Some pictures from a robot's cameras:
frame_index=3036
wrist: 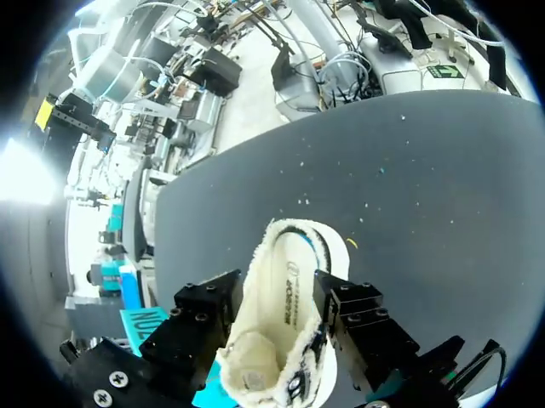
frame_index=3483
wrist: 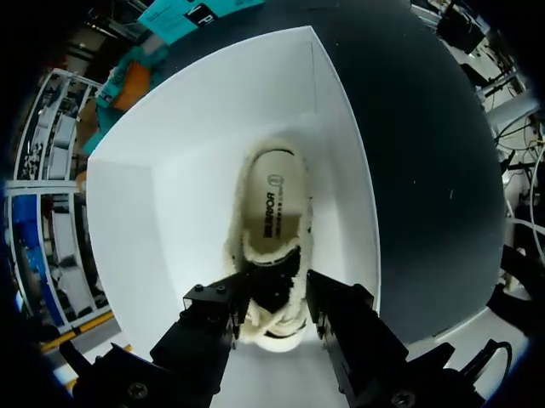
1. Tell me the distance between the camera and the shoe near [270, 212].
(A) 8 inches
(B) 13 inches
A
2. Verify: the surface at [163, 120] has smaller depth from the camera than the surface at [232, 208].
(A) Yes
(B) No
A
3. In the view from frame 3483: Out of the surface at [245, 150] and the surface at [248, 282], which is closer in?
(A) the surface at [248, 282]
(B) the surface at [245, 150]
A
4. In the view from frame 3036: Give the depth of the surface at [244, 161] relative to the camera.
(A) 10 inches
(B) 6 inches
A
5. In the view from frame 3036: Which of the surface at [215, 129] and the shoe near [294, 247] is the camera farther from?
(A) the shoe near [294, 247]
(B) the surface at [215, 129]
B
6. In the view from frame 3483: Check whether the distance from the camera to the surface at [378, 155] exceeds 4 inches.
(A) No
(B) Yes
B
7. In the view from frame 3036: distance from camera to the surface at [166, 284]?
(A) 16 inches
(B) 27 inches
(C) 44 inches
A
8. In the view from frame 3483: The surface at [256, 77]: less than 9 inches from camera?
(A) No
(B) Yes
B
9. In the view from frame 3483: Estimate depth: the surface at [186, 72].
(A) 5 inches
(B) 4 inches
B
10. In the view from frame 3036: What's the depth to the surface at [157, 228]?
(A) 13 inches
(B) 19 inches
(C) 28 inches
B
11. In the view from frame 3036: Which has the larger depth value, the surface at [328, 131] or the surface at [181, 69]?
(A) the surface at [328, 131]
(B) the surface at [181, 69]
B
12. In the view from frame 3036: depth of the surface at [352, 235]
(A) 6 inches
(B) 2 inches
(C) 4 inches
A
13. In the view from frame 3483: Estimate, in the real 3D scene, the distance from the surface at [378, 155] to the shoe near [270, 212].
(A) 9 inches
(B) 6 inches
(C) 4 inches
B
